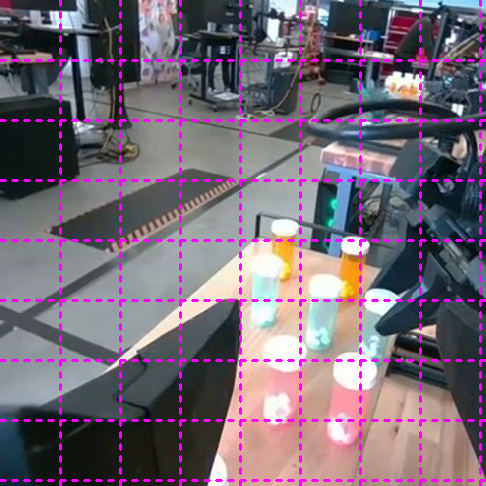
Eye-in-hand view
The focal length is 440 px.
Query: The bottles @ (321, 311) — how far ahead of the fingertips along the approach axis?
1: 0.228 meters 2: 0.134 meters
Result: 1: 0.228 meters
